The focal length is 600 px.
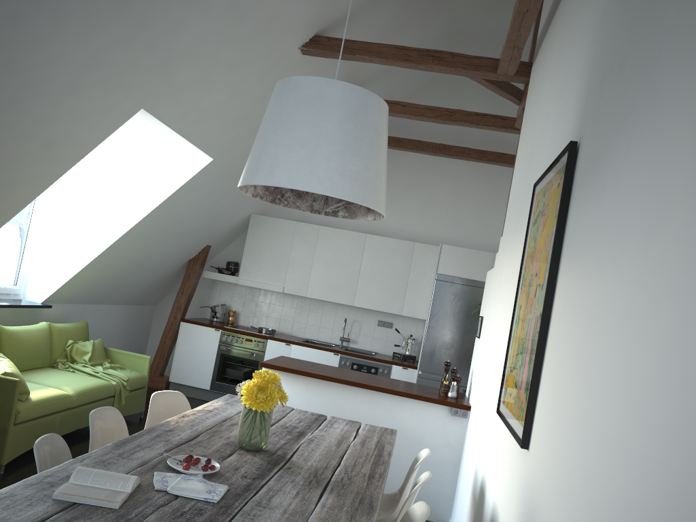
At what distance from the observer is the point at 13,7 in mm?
2868

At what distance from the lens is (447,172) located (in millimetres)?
7834

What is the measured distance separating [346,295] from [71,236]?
10.4 feet

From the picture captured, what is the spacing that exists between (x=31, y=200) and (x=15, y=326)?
4.50 feet

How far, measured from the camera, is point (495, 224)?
7.70 metres

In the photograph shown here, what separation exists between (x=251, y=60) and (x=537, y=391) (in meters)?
3.46

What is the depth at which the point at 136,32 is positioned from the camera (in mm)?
3561

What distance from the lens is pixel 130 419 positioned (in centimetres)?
583

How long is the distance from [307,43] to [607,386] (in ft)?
13.7

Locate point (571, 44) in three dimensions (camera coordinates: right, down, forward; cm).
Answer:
(109, -105, 293)

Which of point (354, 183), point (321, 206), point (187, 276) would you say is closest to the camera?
point (354, 183)

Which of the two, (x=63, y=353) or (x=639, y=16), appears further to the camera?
(x=63, y=353)

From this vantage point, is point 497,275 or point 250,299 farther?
point 250,299

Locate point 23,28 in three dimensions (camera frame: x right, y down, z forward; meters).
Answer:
(-1.62, -1.16, 3.00)

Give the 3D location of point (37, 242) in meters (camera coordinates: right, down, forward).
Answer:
(-3.00, -0.18, 5.81)

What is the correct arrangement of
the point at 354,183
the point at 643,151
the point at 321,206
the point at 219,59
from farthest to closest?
the point at 219,59
the point at 321,206
the point at 354,183
the point at 643,151

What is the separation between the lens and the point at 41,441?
7.60 feet

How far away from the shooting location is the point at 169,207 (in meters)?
5.89

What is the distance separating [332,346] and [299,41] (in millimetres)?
4086

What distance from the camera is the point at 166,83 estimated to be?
4181 mm

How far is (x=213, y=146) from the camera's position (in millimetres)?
5423

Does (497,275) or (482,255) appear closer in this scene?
(497,275)

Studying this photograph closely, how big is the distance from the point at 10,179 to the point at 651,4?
149 inches
